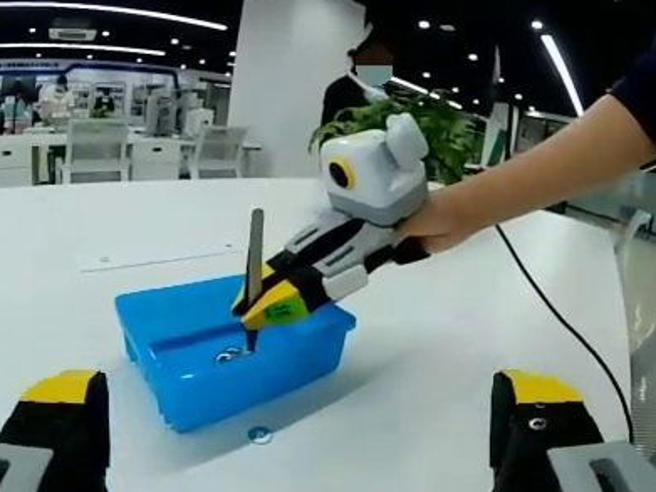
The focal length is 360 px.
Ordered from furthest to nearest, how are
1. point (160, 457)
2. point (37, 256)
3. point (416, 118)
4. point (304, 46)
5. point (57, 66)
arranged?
1. point (57, 66)
2. point (304, 46)
3. point (416, 118)
4. point (37, 256)
5. point (160, 457)

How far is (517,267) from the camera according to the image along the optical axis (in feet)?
2.176

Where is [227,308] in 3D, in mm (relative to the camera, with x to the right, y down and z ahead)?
(-96, 61, 330)

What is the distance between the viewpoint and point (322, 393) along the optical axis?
0.886 ft

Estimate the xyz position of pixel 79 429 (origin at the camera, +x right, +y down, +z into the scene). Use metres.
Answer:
(-0.061, 0.048, 0.064)

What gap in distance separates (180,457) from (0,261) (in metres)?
0.393

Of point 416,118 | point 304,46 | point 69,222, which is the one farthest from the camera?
point 304,46

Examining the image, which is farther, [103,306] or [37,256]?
[37,256]

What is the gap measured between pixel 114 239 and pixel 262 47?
11.489 ft

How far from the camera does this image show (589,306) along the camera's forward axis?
49.4 centimetres

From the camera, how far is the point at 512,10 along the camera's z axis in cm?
297.2

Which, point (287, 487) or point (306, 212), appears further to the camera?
point (306, 212)

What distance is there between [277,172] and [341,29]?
175.7 centimetres

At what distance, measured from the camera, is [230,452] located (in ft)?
0.641

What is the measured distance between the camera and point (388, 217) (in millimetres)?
266

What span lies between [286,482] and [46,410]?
0.162 metres

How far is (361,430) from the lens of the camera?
0.234m

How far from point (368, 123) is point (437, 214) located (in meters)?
0.579

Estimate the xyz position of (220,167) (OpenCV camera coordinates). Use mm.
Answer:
(-919, -673, 2887)

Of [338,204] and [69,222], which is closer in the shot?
[338,204]

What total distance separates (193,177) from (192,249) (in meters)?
2.486

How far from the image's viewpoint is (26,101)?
328.4cm

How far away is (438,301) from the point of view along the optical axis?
1.549ft
